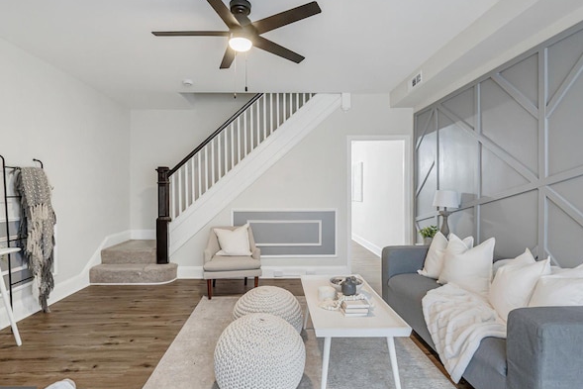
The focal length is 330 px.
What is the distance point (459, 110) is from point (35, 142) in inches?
185

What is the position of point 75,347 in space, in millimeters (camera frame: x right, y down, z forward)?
(-1760, 1251, 2646)

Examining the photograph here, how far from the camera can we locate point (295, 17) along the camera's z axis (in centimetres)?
231

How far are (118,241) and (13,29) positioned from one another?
3.21m

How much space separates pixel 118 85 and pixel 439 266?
4491mm

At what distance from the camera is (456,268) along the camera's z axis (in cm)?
278

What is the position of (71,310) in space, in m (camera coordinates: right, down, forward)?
(-2.37, 1.25, 3.50)

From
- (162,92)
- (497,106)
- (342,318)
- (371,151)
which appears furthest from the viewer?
(371,151)

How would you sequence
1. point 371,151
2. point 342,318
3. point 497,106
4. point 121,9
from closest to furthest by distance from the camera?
point 342,318
point 121,9
point 497,106
point 371,151

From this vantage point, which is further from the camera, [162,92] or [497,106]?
[162,92]

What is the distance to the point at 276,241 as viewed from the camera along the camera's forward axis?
5014 millimetres

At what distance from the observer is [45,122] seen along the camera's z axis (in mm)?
3632

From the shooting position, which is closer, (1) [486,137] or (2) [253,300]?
(2) [253,300]

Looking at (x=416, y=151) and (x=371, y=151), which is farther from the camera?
(x=371, y=151)

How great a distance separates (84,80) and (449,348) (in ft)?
16.2

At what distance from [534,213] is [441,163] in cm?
158

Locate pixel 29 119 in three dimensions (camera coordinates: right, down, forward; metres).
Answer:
(-2.74, -0.79, 3.40)

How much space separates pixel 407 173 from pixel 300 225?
1.85 m

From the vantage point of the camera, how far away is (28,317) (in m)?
3.30

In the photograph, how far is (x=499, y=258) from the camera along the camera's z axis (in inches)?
122

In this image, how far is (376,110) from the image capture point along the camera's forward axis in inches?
201

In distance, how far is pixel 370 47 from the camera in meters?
3.36

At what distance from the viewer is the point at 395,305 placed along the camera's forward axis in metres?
3.12
